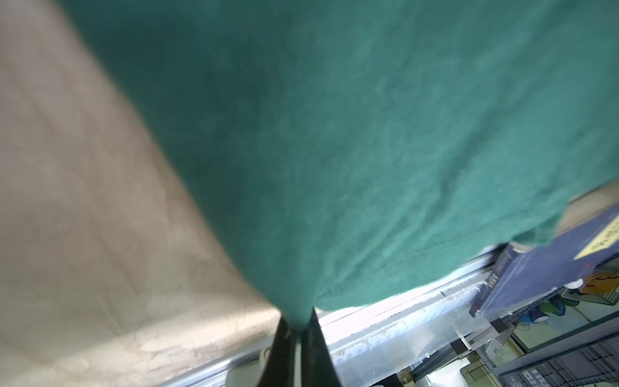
The photo places point column 215, row 249 at a depth of 2.5 inches.
The photo places point column 229, row 299 at a depth of 3.2 inches.
The photo places point column 510, row 268 at a depth of 6.6 inches.
